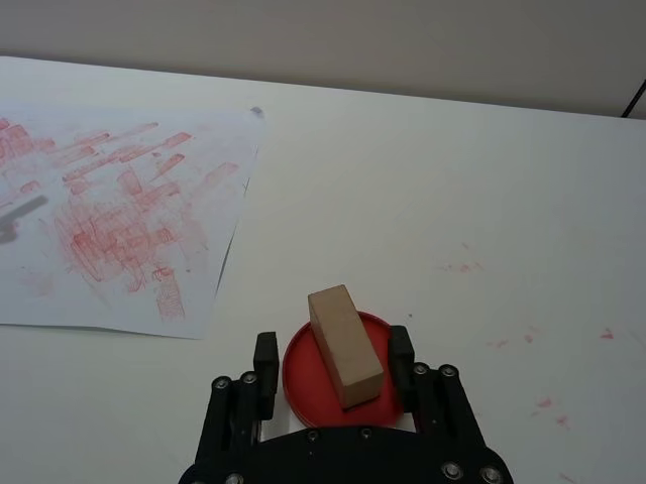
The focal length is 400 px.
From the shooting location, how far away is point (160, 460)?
0.578 ft

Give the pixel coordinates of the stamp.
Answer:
[344,338]

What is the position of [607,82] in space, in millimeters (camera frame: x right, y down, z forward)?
(223, -125, 308)

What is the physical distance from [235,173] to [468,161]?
17.0 cm

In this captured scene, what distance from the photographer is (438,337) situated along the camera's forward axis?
21.6 centimetres

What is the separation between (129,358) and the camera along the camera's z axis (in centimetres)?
20.6

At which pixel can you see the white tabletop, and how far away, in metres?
(486,201), 0.270 metres

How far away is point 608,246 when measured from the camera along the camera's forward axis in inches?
9.83

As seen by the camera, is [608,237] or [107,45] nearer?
[608,237]

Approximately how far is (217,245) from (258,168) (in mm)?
70

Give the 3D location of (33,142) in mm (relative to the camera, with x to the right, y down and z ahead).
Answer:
(-222, -77, 303)

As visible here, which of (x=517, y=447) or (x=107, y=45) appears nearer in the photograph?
(x=517, y=447)

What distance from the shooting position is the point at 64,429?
0.605ft

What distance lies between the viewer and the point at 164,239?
0.253 m

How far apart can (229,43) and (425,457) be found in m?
0.352

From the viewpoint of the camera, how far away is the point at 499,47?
304 mm

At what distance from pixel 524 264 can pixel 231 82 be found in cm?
28.0

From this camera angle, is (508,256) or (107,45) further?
(107,45)

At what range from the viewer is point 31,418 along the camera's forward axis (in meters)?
0.187
